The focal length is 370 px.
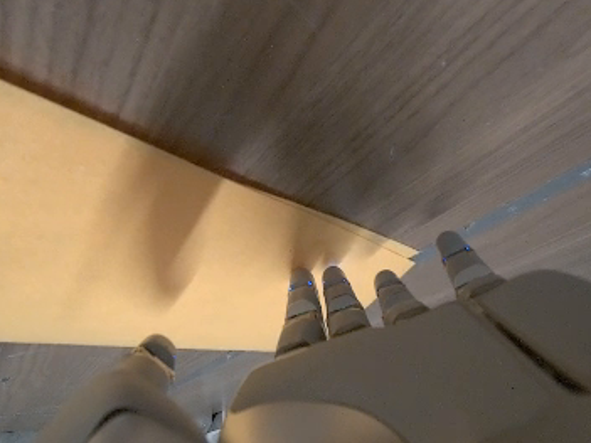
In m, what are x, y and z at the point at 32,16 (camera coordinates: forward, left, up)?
(0.095, 0.067, 0.048)

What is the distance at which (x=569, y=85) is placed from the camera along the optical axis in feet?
0.474

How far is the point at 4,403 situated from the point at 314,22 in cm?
54.2

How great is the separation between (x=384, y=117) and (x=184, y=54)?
0.074 m

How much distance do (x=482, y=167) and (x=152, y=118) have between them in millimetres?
146

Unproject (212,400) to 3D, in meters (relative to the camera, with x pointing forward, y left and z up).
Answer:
(0.629, 0.143, -0.283)

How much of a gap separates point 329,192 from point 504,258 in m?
0.178

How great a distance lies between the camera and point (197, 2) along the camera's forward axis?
3.90 inches

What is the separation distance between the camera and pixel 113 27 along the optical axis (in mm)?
101

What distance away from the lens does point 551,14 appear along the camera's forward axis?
0.389 ft

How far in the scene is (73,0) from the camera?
94 mm

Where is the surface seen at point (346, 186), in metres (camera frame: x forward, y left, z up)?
(0.175, -0.023, 0.015)

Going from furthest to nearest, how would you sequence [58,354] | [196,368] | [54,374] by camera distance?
[196,368], [54,374], [58,354]

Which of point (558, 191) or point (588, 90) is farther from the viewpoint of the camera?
point (558, 191)

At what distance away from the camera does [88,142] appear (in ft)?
0.398

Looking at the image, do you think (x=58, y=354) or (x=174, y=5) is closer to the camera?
(x=174, y=5)

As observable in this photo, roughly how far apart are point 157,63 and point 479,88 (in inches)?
4.35

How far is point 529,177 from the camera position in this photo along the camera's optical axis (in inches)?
7.61

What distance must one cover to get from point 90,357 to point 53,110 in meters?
0.288

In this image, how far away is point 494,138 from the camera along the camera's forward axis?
0.164 m

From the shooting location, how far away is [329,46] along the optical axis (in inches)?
4.54

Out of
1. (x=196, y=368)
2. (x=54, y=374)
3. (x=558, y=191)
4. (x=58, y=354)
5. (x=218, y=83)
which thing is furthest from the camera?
(x=196, y=368)

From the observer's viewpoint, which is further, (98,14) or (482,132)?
(482,132)
